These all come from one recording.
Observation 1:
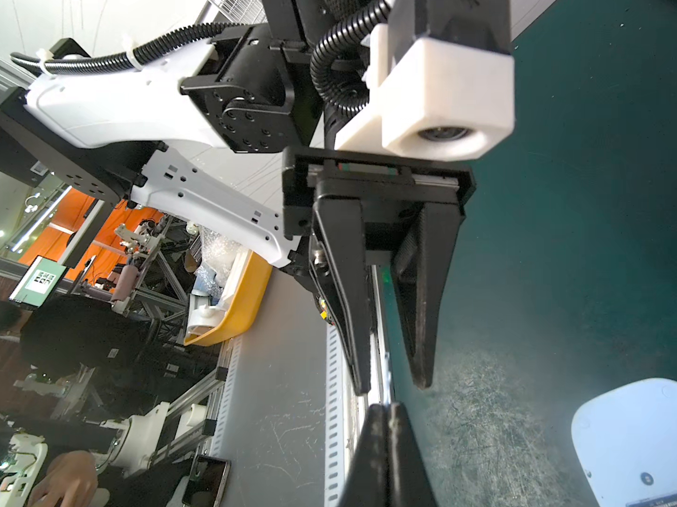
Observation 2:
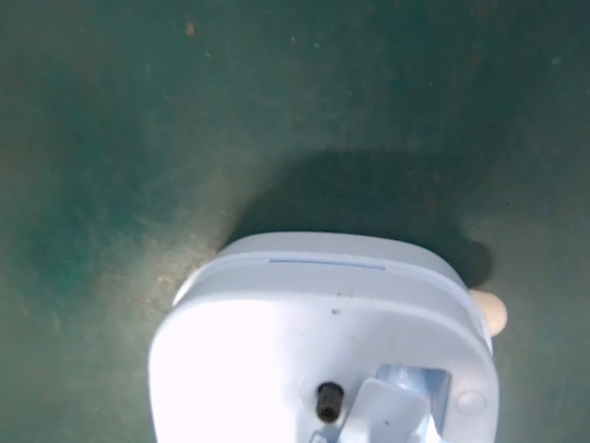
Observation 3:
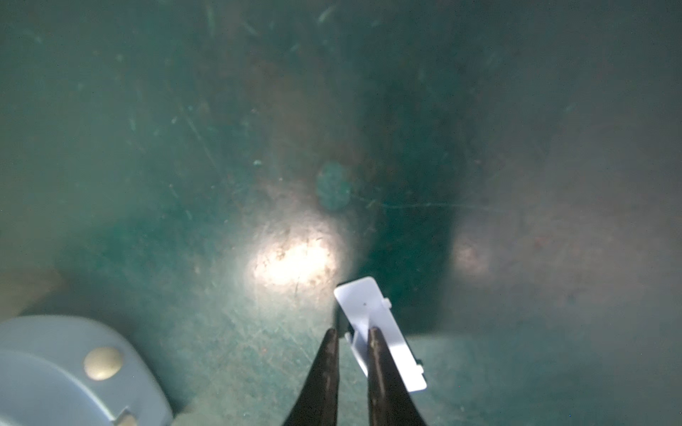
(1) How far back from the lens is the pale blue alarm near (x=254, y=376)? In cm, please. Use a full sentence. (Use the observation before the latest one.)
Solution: The camera sees the pale blue alarm near (x=254, y=376) at a depth of 9.9 cm.
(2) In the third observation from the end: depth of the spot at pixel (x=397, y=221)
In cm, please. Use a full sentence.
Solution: The depth of the spot at pixel (x=397, y=221) is 15.4 cm.
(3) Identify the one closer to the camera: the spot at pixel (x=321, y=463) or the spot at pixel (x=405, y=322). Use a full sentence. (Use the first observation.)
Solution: In the comparison between the spot at pixel (x=321, y=463) and the spot at pixel (x=405, y=322), the closer to the camera is the spot at pixel (x=405, y=322).
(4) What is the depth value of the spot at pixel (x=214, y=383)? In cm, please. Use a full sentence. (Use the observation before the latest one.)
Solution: Seen from the camera, the spot at pixel (x=214, y=383) lies at a depth of 10.1 cm.
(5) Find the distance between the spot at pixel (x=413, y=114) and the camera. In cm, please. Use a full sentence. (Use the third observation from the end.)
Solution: The range from the camera to the spot at pixel (x=413, y=114) is 8.7 cm.
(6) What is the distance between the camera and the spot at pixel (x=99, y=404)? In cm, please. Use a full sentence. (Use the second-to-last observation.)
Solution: The distance from the camera to the spot at pixel (x=99, y=404) comes out to 16.2 cm.
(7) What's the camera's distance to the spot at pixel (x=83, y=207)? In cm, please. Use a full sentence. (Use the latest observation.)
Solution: The distance between the lens and the spot at pixel (x=83, y=207) is 10.1 cm.
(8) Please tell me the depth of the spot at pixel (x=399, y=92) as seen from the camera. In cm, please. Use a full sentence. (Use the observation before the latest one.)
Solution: Seen from the camera, the spot at pixel (x=399, y=92) lies at a depth of 11.0 cm.
